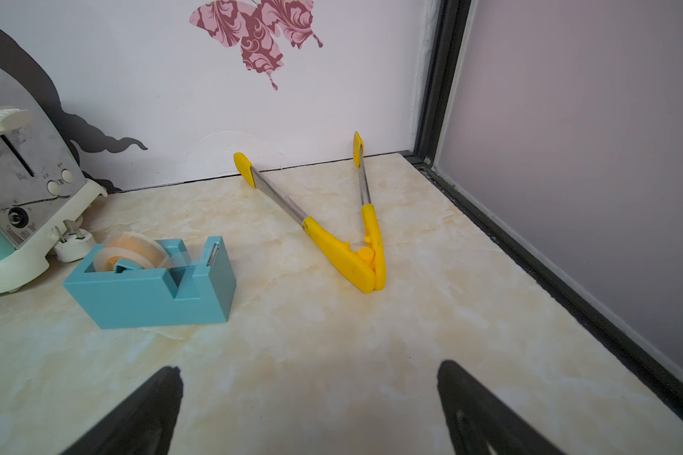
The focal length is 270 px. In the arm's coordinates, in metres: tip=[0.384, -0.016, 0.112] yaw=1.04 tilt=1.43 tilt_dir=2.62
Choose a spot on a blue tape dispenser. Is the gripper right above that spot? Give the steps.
Blue tape dispenser: pixel (151, 283)
Spot straight below the gripper: below the picture
Error right in the picture ~ -0.128 m
Error up in the picture ~ 0.099 m
Picture right, in the arm's axes = (cos(yaw), sin(yaw)) = (cos(1.04), sin(1.04)) = (0.506, 0.862)
Picture up, in the arm's axes = (-sin(yaw), cos(yaw)) = (-0.862, 0.506)
Move = error right * picture right + error up * picture up = -0.128 * (0.506, 0.862) + 0.099 * (-0.862, 0.506) = (-0.150, -0.060) m
New position = tip + move = (0.384, -0.016) + (-0.150, -0.060) = (0.234, -0.076) m
Length of the move = sqrt((-0.150)**2 + (-0.060)**2) = 0.162 m
Lined up (within 0.02 m)? 0.162 >= 0.02, so no
